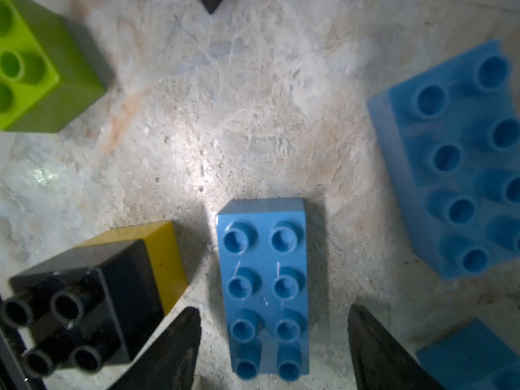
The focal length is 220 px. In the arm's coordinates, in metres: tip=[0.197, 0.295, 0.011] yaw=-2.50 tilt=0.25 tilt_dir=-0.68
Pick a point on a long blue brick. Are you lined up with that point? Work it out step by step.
Long blue brick: at (471, 360)
Spot straight below the gripper: (271, 317)
Error right in the image ≈ 0.079 m
Error up in the image ≈ -0.009 m
Image right, in the arm's axes = (cos(yaw), sin(yaw)) = (cos(-2.50), sin(-2.50)) = (-0.801, -0.598)
Image up, in the arm's axes = (-sin(yaw), cos(yaw)) = (0.598, -0.801)
Move = error right · image right + error up · image up = 0.079 · (-0.801, -0.598) + (-0.009) · (0.598, -0.801) = (-0.069, -0.040) m
Target = tip + move = (0.197, 0.295) + (-0.069, -0.040) = (0.128, 0.255) m
Distance to move = √((-0.069)² + (-0.040)²) = 0.080 m
Lined up (within 0.02 m)? 0.080 ≥ 0.02, so no
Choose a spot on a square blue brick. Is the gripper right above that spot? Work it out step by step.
Square blue brick: at (261, 226)
Spot straight below the gripper: (271, 317)
Error right in the image ≈ -0.003 m
Error up in the image ≈ 0.043 m
Image right, in the arm's axes = (cos(yaw), sin(yaw)) = (cos(-2.50), sin(-2.50)) = (-0.801, -0.598)
Image up, in the arm's axes = (-sin(yaw), cos(yaw)) = (0.598, -0.801)
Move = error right · image right + error up · image up = -0.003 · (-0.801, -0.598) + 0.043 · (0.598, -0.801) = (0.028, -0.033) m
Target = tip + move = (0.197, 0.295) + (0.028, -0.033) = (0.225, 0.262) m
Distance to move = √(0.028² + (-0.033)²) = 0.043 m
Lined up (within 0.02 m)? 0.043 ≥ 0.02, so no
